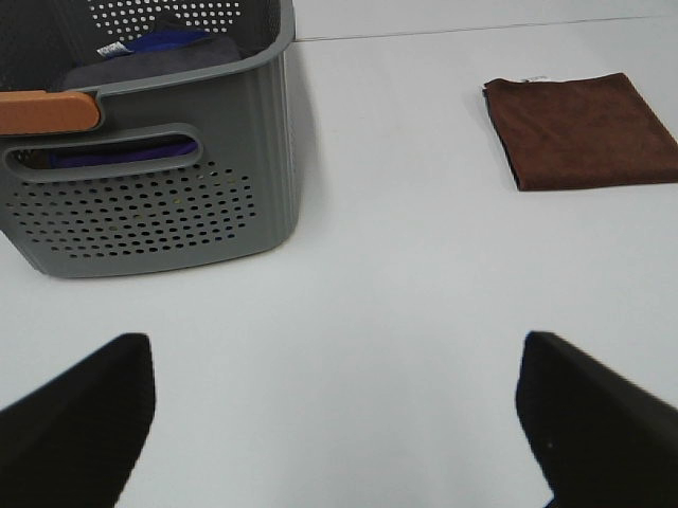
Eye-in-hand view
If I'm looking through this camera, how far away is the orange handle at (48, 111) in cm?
Its depth is about 28.5 centimeters.

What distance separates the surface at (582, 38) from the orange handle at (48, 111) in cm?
Just about 59.5 centimeters.

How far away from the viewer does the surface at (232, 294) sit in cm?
The surface at (232, 294) sits about 41.7 centimeters away.

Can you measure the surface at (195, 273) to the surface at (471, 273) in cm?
Approximately 22.6 centimeters.

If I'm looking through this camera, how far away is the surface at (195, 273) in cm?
Roughly 43.1 centimeters from the viewpoint.

